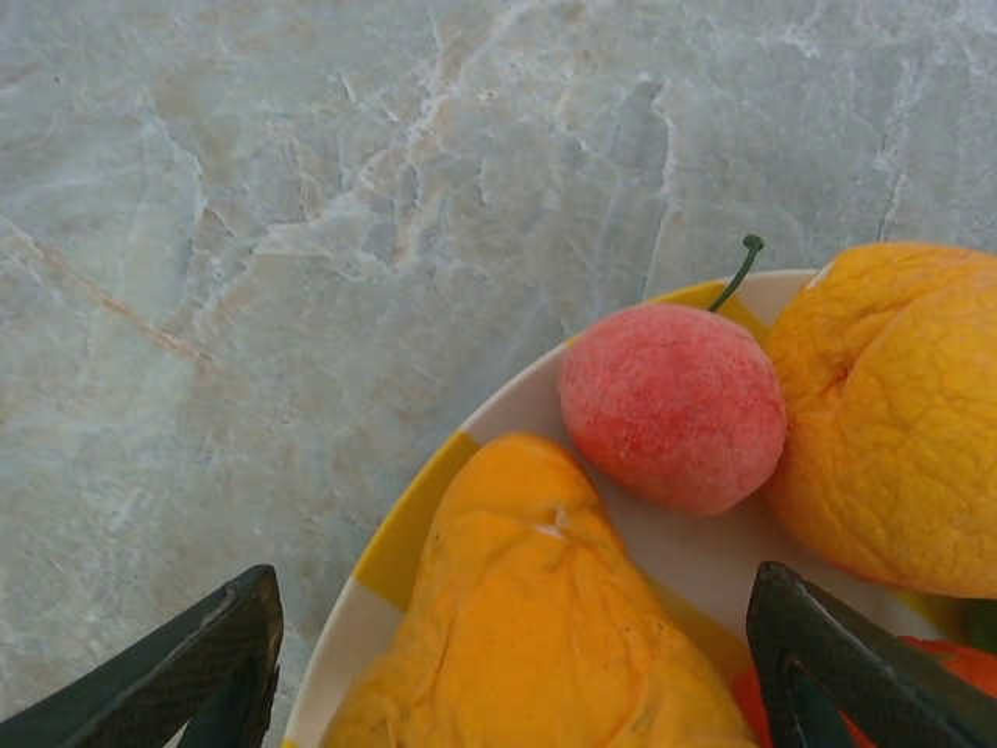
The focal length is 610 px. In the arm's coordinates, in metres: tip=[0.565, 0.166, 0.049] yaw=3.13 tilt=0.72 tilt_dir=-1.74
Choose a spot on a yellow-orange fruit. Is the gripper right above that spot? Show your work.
Yellow-orange fruit: pixel (538, 624)
Where the gripper would land: (517, 597)
Error right in the picture ≈ 0.001 m
Error up in the picture ≈ -0.002 m
Picture right, in the arm's axes = (cos(yaw), sin(yaw)) = (cos(3.13), sin(3.13)) = (-1.000, 0.012)
Picture up, in the arm's axes = (-sin(yaw), cos(yaw)) = (-0.012, -1.000)
Move = error right · picture right + error up · picture up = 0.001 · (-1.000, 0.012) + (-0.002) · (-0.012, -1.000) = (-0.001, 0.002) m
Goal = tip + move = (0.565, 0.166) + (-0.001, 0.002) = (0.564, 0.168) m
Distance to move = √((-0.001)² + 0.002²) = 0.002 m
Lined up (within 0.02 m)? 0.002 < 0.02, so yes
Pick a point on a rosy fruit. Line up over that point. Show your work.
Rosy fruit: pixel (673, 405)
Where the gripper would land: (517, 597)
Error right in the picture ≈ 0.026 m
Error up in the picture ≈ 0.030 m
Picture right, in the arm's axes = (cos(yaw), sin(yaw)) = (cos(3.13), sin(3.13)) = (-1.000, 0.012)
Picture up, in the arm's axes = (-sin(yaw), cos(yaw)) = (-0.012, -1.000)
Move = error right · picture right + error up · picture up = 0.026 · (-1.000, 0.012) + 0.030 · (-0.012, -1.000) = (-0.026, -0.030) m
Goal = tip + move = (0.565, 0.166) + (-0.026, -0.030) = (0.539, 0.136) m
Distance to move = √((-0.026)² + (-0.030)²) = 0.040 m
Lined up to begin with (within 0.02 m)? 0.040 ≥ 0.02, so no
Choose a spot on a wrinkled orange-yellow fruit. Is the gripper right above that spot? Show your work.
Wrinkled orange-yellow fruit: pixel (888, 421)
Where the gripper would land: (517, 597)
Error right in the picture ≈ 0.057 m
Error up in the picture ≈ 0.027 m
Picture right, in the arm's axes = (cos(yaw), sin(yaw)) = (cos(3.13), sin(3.13)) = (-1.000, 0.012)
Picture up, in the arm's axes = (-sin(yaw), cos(yaw)) = (-0.012, -1.000)
Move = error right · picture right + error up · picture up = 0.057 · (-1.000, 0.012) + 0.027 · (-0.012, -1.000) = (-0.057, -0.026) m
Goal = tip + move = (0.565, 0.166) + (-0.057, -0.026) = (0.508, 0.140) m
Distance to move = √((-0.057)² + (-0.026)²) = 0.063 m
Lined up (within 0.02 m)? 0.063 ≥ 0.02, so no
